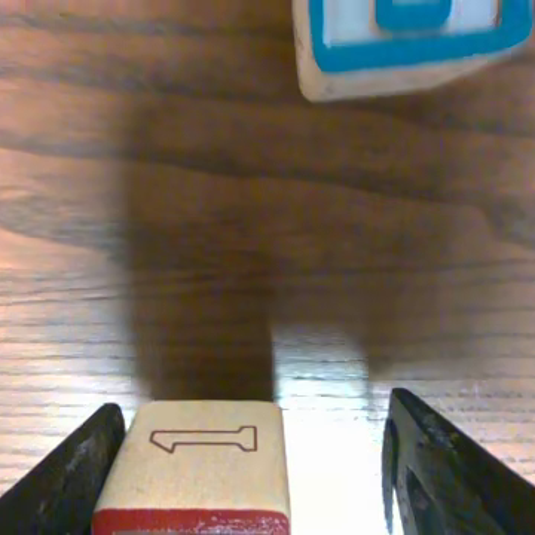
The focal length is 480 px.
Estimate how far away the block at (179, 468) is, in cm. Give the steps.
Physical span ≈ 2.8 cm
Opposite edges: (112, 468), (286, 468)
Span in the image = 286 - 112 = 174 px
Distance = focal length · physical span / span in the image = 480 · 2.8 / 174 = 7.7 cm
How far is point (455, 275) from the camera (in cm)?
10.1
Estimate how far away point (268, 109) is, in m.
0.096
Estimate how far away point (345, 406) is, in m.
0.109
